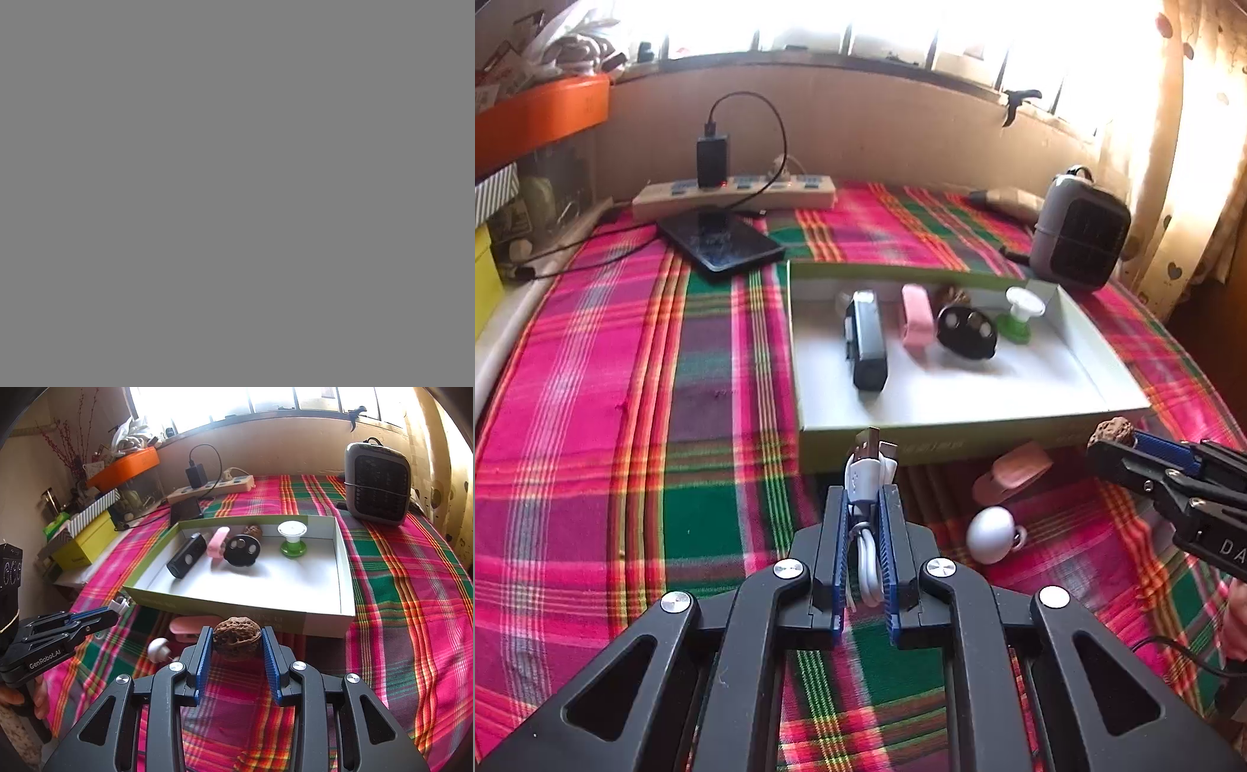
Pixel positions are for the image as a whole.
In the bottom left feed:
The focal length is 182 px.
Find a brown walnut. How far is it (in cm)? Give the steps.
Pixel: (237, 637)
Edges: (236, 616), (237, 659)
Apparent span = sqrt((237 - 236)^2 + (659 - 616)^2) = 43 px
True span: about 2.7 cm
Depth = focal length * true span / apparent span = 182 * 2.7 / 43 = 11.4 cm
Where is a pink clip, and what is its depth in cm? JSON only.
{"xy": [217, 545], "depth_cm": 22.5}
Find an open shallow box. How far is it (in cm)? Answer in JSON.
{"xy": [325, 619], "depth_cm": 11.9}
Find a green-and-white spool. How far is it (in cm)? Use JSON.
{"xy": [293, 542], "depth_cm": 20.1}
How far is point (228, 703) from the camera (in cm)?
12.0
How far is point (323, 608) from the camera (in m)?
0.155
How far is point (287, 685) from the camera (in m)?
0.070
